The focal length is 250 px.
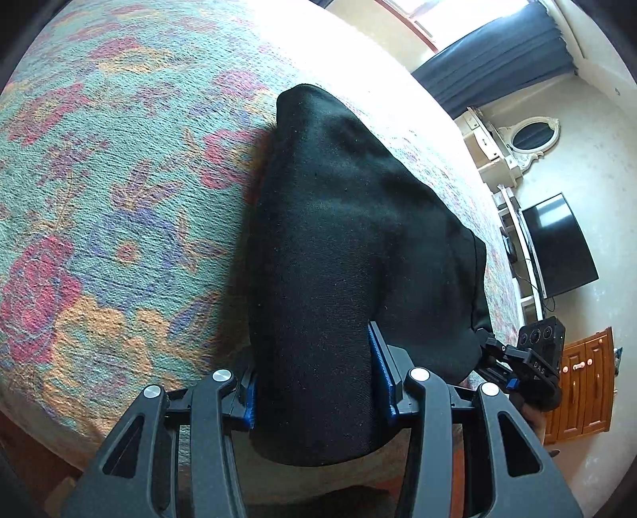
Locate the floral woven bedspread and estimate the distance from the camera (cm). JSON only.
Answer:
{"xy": [120, 199], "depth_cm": 9.4}

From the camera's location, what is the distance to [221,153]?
14.0 cm

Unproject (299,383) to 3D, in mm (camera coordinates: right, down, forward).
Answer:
(-7, 41, 80)

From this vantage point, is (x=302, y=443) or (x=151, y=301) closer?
(x=302, y=443)

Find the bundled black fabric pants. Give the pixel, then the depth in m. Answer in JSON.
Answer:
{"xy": [339, 223], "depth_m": 0.120}

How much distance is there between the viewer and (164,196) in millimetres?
111

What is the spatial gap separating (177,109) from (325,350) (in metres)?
0.18

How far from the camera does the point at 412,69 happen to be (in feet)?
6.97

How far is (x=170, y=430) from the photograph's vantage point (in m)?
0.05

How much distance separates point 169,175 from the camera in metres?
0.11

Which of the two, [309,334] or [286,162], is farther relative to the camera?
[286,162]

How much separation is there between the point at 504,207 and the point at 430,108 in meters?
1.52

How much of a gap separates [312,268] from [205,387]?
6.2 cm

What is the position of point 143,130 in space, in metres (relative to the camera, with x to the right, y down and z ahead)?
(-0.113, -0.087, 0.107)

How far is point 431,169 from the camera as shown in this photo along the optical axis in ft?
1.40

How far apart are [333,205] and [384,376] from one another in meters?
0.09

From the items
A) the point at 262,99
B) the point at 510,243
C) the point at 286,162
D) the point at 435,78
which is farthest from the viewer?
the point at 435,78

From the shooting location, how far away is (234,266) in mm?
128

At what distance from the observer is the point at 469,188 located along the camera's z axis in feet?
2.18
